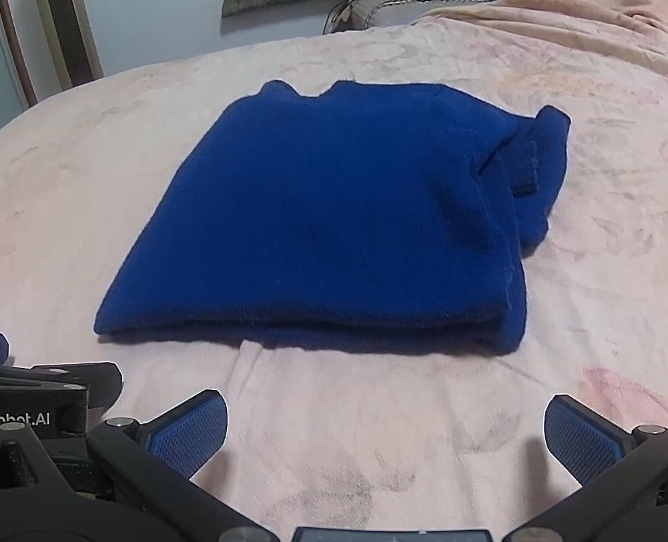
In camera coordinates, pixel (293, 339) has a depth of 8.6in.
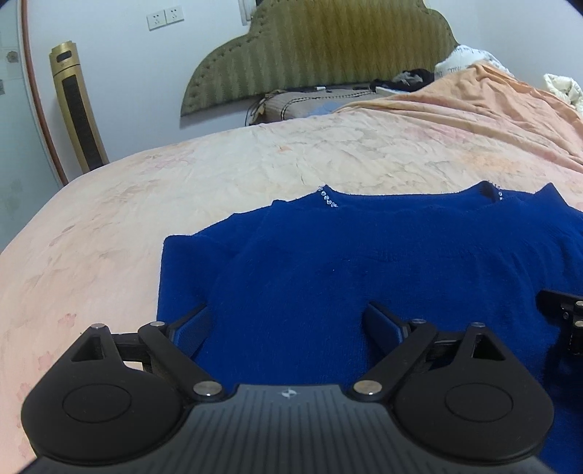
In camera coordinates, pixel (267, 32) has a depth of 39.8in.
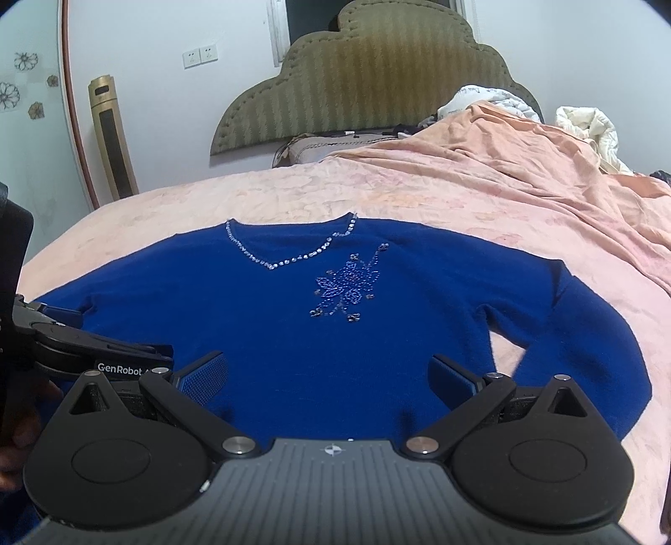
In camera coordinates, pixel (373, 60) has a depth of 50.6in.
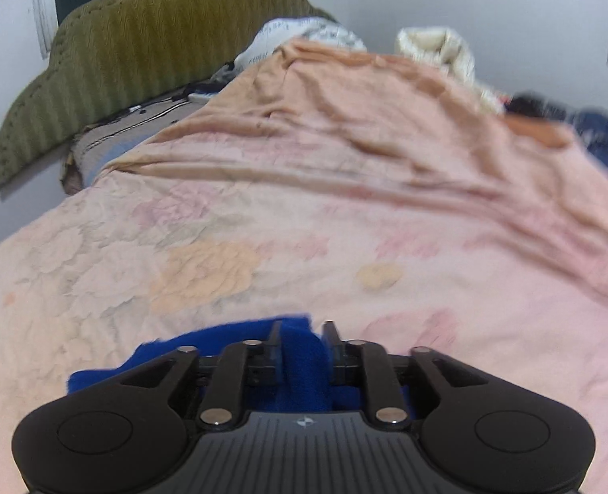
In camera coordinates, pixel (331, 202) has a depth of 12.3in.
